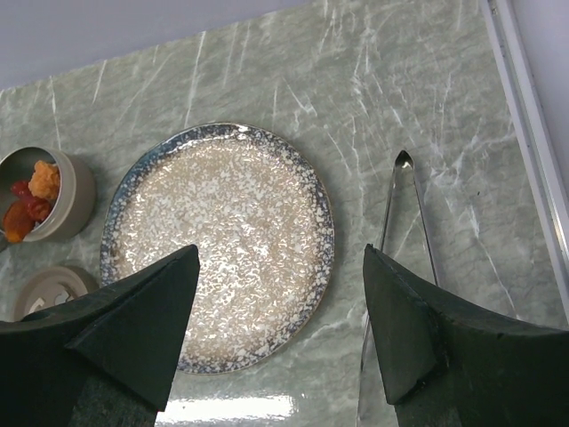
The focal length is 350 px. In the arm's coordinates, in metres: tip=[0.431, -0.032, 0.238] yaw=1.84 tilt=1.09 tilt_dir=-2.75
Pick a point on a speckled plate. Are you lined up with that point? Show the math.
Speckled plate: at (228, 189)
Spot straight below the gripper: (338, 271)
Gap right in the picture ≈ -0.122 m
Gap up in the picture ≈ 0.093 m
Picture right, in the arm's axes = (cos(yaw), sin(yaw)) = (cos(1.84), sin(1.84)) = (-0.266, 0.964)
Picture up, in the arm's axes = (-sin(yaw), cos(yaw)) = (-0.964, -0.266)
Move = gap right × picture right + gap up × picture up = -0.122 × (-0.266, 0.964) + 0.093 × (-0.964, -0.266) = (-0.057, -0.142) m
New position = tip + move = (0.431, -0.032) + (-0.057, -0.142) = (0.374, -0.174) m
Length of the move = √((-0.057)² + (-0.142)²) = 0.153 m
Lined up (within 0.02 m)? 0.153 ≥ 0.02, so no
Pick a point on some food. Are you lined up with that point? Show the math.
Food: at (44, 186)
Spot straight below the gripper: (338, 271)
Gap right in the picture ≈ -0.315 m
Gap up in the picture ≈ 0.091 m
Picture right, in the arm's axes = (cos(yaw), sin(yaw)) = (cos(1.84), sin(1.84)) = (-0.266, 0.964)
Picture up, in the arm's axes = (-sin(yaw), cos(yaw)) = (-0.964, -0.266)
Move = gap right × picture right + gap up × picture up = -0.315 × (-0.266, 0.964) + 0.091 × (-0.964, -0.266) = (-0.004, -0.328) m
New position = tip + move = (0.431, -0.032) + (-0.004, -0.328) = (0.427, -0.360) m
Length of the move = √((-0.004)² + (-0.328)²) = 0.328 m
Lined up (within 0.02 m)? 0.328 ≥ 0.02, so no
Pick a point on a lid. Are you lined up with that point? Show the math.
Lid: at (56, 285)
Spot straight below the gripper: (338, 271)
Gap right in the picture ≈ -0.339 m
Gap up in the picture ≈ -0.017 m
Picture right, in the arm's axes = (cos(yaw), sin(yaw)) = (cos(1.84), sin(1.84)) = (-0.266, 0.964)
Picture up, in the arm's axes = (-sin(yaw), cos(yaw)) = (-0.964, -0.266)
Move = gap right × picture right + gap up × picture up = -0.339 × (-0.266, 0.964) + (-0.017) × (-0.964, -0.266) = (0.107, -0.322) m
New position = tip + move = (0.431, -0.032) + (0.107, -0.322) = (0.538, -0.354) m
Length of the move = √(0.107² + (-0.322)²) = 0.339 m
Lined up (within 0.02 m)? 0.339 ≥ 0.02, so no
